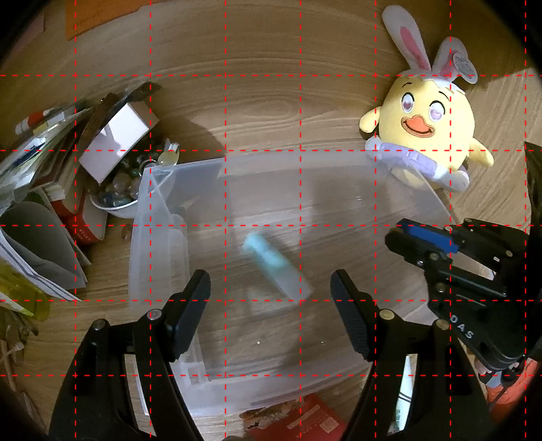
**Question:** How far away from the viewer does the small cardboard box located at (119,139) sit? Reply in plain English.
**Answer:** Roughly 13.1 centimetres from the viewpoint.

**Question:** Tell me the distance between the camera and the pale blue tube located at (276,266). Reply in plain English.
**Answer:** 18.5 centimetres from the camera.

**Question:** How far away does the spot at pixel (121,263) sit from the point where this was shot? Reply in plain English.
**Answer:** About 16.9 centimetres from the camera.

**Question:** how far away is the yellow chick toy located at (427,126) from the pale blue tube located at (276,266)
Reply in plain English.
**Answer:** Around 24.8 centimetres.

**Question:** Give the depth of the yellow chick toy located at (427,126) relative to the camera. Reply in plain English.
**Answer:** Around 18.6 centimetres.

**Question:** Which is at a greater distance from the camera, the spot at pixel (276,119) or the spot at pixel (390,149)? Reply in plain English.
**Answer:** That's the spot at pixel (276,119).

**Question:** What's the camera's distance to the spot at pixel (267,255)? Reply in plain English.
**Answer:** Its depth is about 19.0 centimetres.

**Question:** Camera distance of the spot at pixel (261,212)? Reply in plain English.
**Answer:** About 21.4 centimetres from the camera.

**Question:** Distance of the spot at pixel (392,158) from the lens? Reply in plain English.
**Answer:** It's 20.1 centimetres away.

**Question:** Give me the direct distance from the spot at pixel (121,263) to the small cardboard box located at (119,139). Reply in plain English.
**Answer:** Approximately 12.1 centimetres.

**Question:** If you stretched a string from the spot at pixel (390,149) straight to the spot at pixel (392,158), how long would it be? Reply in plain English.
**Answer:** roughly 3.1 centimetres

